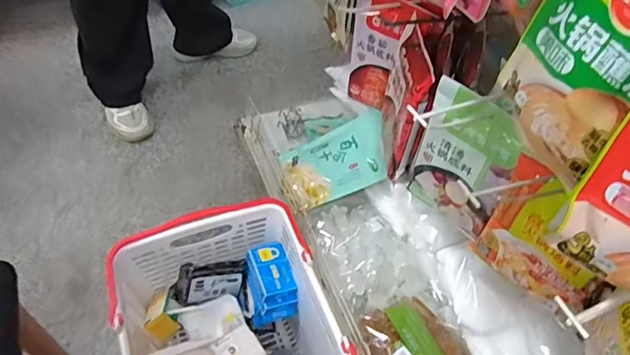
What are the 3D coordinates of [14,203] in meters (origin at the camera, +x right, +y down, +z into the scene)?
(-0.664, 0.056, 1.142)

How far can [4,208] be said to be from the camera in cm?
113.1

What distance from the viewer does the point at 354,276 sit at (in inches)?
32.67

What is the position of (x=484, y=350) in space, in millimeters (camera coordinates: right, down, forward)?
(255, 260, 751)

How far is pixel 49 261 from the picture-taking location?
3.485ft

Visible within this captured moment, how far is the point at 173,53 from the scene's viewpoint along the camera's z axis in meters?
1.554

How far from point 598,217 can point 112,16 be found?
108.7cm

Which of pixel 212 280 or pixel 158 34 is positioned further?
pixel 158 34

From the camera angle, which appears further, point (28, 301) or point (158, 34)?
point (158, 34)

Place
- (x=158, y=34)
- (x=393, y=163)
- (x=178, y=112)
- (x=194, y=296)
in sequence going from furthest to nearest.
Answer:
(x=158, y=34)
(x=178, y=112)
(x=194, y=296)
(x=393, y=163)

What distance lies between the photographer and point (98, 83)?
119.9cm

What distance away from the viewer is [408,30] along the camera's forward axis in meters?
0.739

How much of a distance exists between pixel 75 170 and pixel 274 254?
594 millimetres

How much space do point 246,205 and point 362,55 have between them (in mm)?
335

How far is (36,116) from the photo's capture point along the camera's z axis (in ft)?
4.209

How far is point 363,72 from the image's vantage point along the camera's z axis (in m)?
0.896

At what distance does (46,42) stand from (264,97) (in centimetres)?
65.0

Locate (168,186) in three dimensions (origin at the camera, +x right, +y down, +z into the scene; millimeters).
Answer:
(-352, 21, 1224)

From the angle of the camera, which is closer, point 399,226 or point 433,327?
point 433,327

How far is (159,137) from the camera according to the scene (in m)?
1.300

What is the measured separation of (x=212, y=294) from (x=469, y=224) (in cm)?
46.7

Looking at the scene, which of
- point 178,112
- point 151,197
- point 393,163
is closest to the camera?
point 393,163

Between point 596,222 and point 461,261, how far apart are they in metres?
0.446
